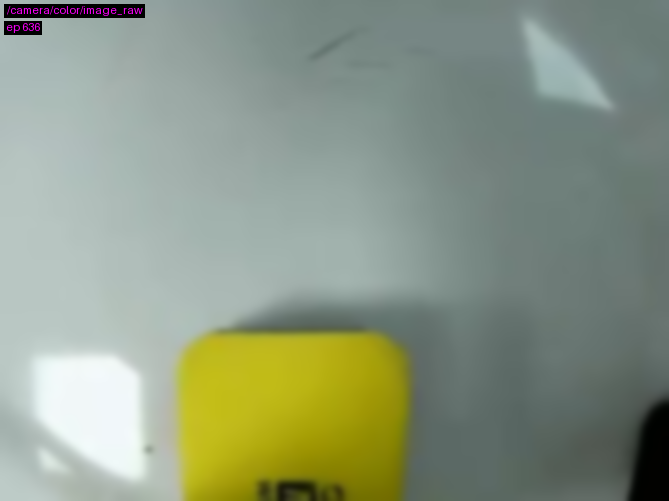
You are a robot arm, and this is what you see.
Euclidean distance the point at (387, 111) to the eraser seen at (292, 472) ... 4.0 inches
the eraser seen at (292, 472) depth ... 3.5 inches
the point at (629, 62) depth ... 5.7 inches
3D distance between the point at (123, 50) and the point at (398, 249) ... 4.2 inches
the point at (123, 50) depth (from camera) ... 5.3 inches
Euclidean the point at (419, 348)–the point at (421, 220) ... 1.4 inches
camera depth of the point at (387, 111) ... 5.3 inches
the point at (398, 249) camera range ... 5.1 inches
